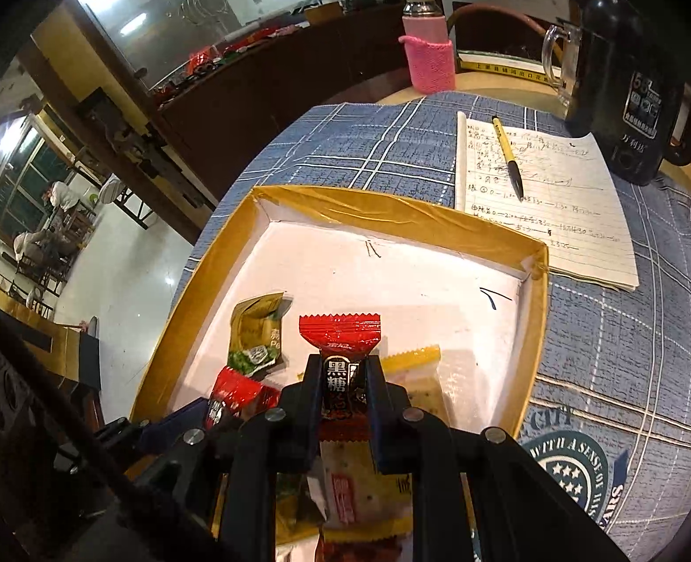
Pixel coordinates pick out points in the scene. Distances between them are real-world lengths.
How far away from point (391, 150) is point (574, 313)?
0.222m

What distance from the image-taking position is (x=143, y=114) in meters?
0.648

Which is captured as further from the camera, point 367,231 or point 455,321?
point 367,231

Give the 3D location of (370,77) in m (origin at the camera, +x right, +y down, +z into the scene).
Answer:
(0.120, -0.970, 1.023)

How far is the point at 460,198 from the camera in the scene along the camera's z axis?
0.195 metres

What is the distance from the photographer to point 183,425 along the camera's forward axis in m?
0.124

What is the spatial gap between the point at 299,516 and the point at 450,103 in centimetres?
43.2

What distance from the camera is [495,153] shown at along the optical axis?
0.214m

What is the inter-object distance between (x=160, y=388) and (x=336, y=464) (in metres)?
0.156

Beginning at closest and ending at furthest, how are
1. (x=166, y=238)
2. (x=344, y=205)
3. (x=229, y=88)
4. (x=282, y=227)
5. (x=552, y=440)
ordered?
(x=552, y=440)
(x=344, y=205)
(x=282, y=227)
(x=229, y=88)
(x=166, y=238)

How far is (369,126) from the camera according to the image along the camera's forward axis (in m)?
0.285

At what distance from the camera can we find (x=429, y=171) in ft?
0.746

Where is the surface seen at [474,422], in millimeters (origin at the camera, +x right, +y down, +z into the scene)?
(75, 81, 129)

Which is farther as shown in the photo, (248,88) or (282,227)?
(248,88)

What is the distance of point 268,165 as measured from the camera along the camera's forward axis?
0.350 metres

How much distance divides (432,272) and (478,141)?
0.162 m

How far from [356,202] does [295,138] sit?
0.265 meters

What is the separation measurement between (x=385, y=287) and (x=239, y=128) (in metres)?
1.061

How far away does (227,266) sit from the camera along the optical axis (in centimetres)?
21.1

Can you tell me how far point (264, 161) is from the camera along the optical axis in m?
0.367

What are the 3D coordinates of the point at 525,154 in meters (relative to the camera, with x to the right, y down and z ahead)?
(0.178, -0.128, 0.205)

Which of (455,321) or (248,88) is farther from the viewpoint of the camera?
(248,88)

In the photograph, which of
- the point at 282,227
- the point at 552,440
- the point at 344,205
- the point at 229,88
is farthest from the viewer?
the point at 229,88
